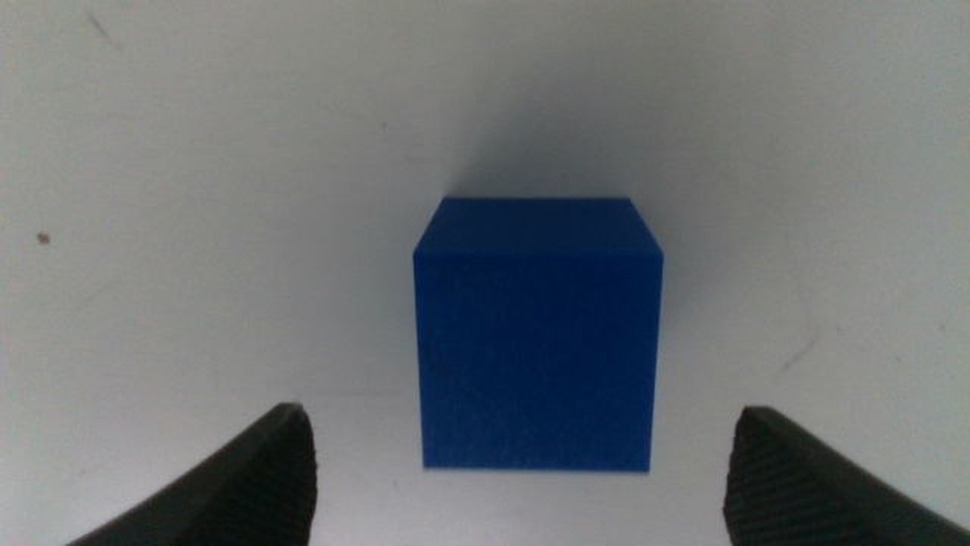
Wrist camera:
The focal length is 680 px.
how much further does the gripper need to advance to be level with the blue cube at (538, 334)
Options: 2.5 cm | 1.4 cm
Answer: 2.5 cm
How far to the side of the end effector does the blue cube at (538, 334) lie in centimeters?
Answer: 0.5 cm right
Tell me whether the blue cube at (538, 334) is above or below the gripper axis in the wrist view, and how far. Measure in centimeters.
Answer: 1.3 cm up
